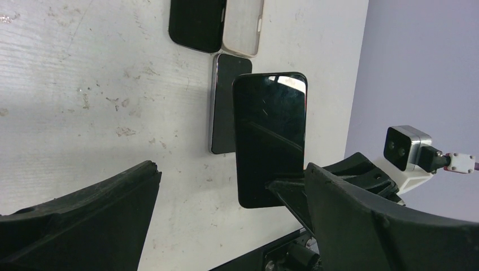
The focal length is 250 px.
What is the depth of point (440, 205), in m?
0.612
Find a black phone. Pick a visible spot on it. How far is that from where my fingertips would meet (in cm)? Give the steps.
Where the fingertips would meet: at (229, 166), depth ≈ 14.9 cm
Black phone: at (268, 93), depth ≈ 22.8 cm
Ahead = object depth − fingertip depth = 22.8 − 14.9 = 7.9 cm
Right of the fingertips ≈ 3.3 cm
Down from the fingertips ≈ -5.9 cm
Straight-line distance = √(ahead² + right² + down²) = √(7.9² + 3.3² + (-5.9)²) = 10.4 cm
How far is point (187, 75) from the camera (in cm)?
31.8
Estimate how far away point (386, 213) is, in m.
0.072
